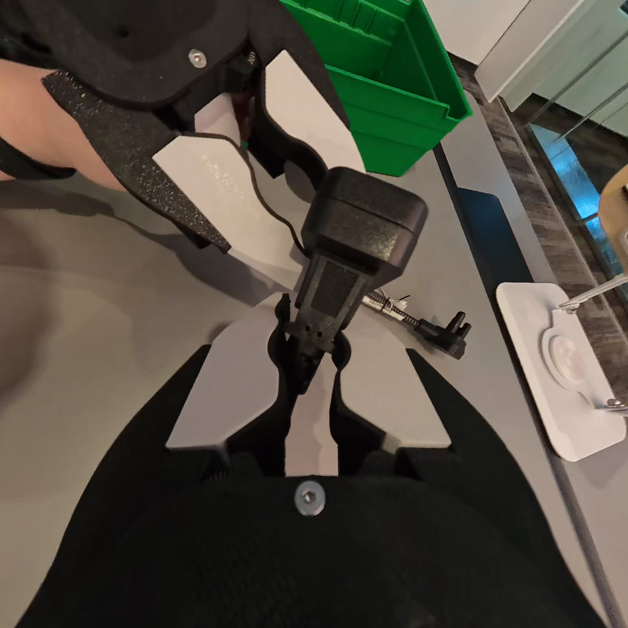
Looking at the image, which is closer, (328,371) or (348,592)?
(348,592)

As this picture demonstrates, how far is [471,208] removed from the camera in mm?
412

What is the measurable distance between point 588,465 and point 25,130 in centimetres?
57.6

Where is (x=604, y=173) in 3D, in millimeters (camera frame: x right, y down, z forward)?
(3308, -1601, 2996)

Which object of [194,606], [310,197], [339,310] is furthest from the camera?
[310,197]

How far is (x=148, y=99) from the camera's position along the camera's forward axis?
0.089 m

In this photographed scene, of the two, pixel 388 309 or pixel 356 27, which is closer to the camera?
pixel 388 309

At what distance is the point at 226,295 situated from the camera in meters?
0.230

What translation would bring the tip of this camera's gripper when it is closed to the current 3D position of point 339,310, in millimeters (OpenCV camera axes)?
(10, 5, -50)

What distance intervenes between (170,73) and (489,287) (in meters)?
0.401

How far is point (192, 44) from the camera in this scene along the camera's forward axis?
0.093 meters

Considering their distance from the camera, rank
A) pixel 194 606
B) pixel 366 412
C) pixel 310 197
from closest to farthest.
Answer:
pixel 194 606 < pixel 366 412 < pixel 310 197

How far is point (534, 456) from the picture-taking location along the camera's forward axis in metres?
0.291

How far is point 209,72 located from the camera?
9.7cm

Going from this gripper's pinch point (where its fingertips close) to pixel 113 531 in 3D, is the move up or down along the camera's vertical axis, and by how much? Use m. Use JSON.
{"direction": "down", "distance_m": 0.047}

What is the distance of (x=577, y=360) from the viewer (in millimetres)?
358

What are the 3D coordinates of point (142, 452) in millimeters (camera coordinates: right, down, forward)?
(-40, 33, 62)

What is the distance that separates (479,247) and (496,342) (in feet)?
0.478

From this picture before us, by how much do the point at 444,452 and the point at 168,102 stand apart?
13.9 cm

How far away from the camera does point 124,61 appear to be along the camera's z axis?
0.086 m

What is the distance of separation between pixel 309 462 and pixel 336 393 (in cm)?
16.3

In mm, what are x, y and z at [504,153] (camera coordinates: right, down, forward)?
(1636, -1378, 2258)

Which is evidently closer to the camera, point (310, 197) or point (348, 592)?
point (348, 592)

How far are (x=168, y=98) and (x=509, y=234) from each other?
1.642 ft

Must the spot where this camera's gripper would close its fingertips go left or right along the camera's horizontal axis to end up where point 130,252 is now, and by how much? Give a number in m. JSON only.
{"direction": "left", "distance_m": 0.147}

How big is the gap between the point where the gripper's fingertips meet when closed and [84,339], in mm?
166

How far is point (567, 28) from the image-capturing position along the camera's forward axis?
213.8 cm
